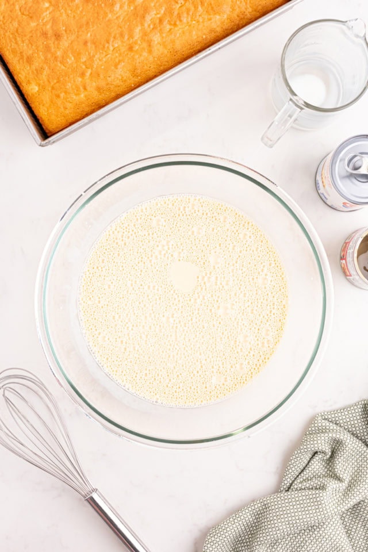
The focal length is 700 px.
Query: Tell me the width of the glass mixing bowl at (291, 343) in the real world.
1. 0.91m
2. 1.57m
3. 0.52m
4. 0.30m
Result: 4. 0.30m
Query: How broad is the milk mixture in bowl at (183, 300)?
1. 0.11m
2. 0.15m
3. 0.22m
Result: 3. 0.22m
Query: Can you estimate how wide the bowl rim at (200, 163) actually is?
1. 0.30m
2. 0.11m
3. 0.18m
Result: 1. 0.30m
